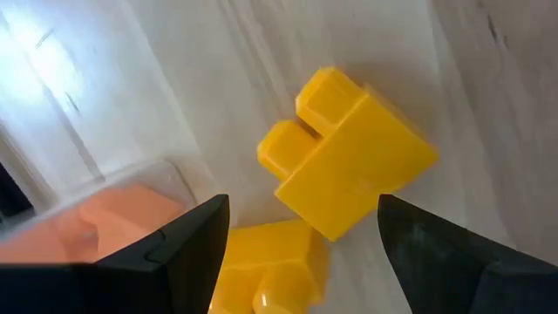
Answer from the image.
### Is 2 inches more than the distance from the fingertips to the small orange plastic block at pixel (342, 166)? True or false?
True

